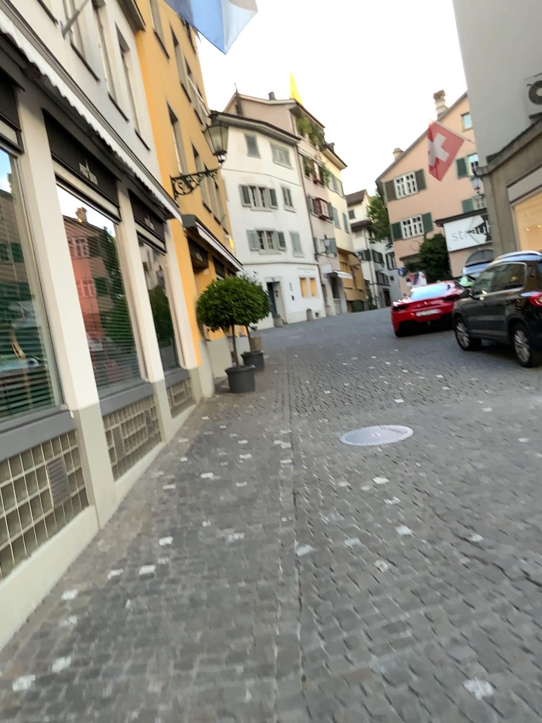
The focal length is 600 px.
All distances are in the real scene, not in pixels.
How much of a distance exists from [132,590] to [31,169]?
310cm

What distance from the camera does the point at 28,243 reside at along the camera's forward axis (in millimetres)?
4488

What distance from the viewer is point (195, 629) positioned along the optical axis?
2846 millimetres

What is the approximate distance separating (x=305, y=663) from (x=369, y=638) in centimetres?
30

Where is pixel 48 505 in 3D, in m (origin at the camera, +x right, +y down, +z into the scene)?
(-1.42, 0.97, 3.82)

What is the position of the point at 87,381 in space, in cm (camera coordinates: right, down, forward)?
(-141, 21, 460)

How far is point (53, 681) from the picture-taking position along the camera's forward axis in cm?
256

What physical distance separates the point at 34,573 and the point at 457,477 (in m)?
2.90

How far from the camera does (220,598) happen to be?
3.12 metres

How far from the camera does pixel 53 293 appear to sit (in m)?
4.54

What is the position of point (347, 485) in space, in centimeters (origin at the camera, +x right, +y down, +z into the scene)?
(60, 102, 459)

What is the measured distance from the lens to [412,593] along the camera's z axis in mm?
2867

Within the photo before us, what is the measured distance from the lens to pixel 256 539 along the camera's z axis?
3832mm

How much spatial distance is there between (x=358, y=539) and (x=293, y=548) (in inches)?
15.5

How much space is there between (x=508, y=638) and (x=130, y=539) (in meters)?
2.64

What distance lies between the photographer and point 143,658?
266 cm

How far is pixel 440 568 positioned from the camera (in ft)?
10.1
